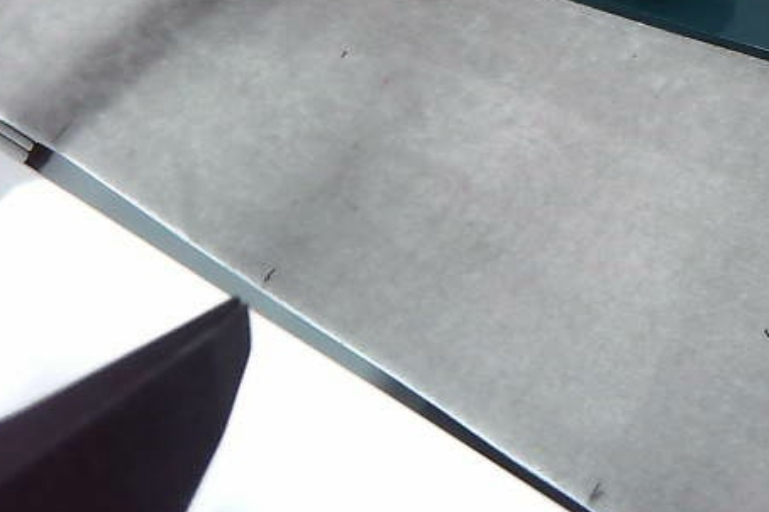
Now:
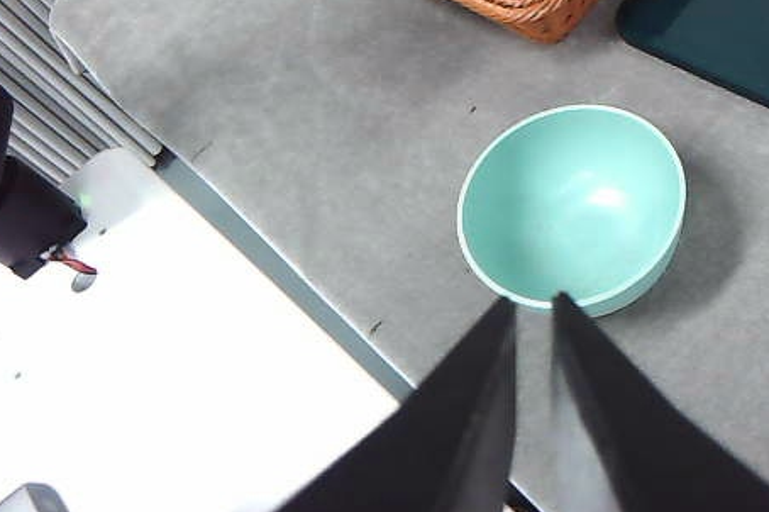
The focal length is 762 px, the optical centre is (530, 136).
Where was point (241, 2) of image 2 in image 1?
out of view
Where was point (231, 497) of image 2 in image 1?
hidden
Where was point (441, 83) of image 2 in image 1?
[308, 32]
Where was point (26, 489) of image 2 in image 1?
out of view
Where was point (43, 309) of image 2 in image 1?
out of view
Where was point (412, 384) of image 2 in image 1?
[313, 323]
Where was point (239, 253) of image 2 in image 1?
[117, 226]
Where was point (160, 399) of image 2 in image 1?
[52, 380]
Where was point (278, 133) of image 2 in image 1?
[142, 102]
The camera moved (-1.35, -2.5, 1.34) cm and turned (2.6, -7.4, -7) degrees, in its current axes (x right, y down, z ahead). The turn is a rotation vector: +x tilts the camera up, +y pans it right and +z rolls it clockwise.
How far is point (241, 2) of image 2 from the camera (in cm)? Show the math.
In image 1: out of view, so can't triangulate
Depth ≈ 65.7 cm
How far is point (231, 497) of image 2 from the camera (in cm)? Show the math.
In image 1: hidden, so can't triangulate
Depth ≈ 40.1 cm
